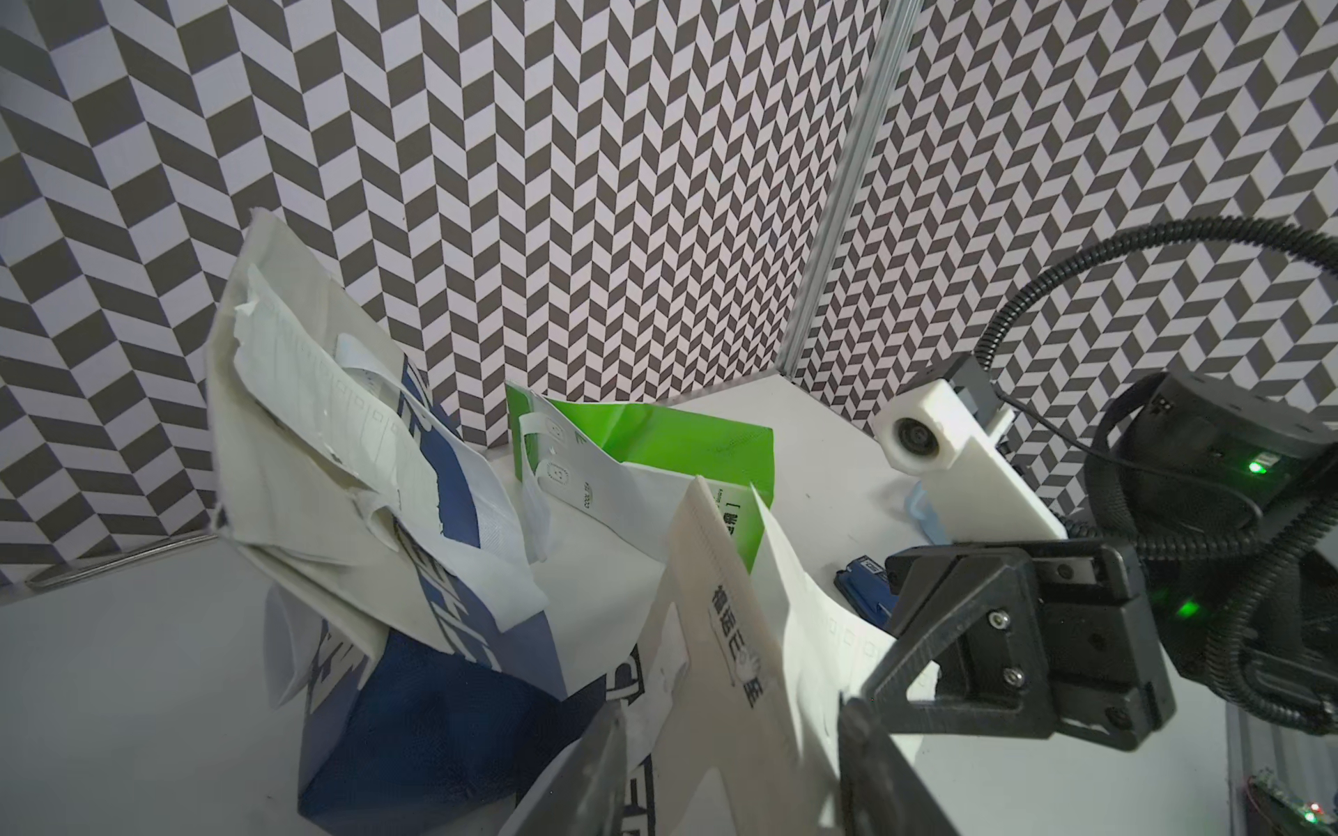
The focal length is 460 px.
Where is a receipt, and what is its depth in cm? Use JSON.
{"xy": [295, 378], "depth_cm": 16.6}
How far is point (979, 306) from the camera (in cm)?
65.9
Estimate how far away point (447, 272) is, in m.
0.418
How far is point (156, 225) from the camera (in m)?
0.292
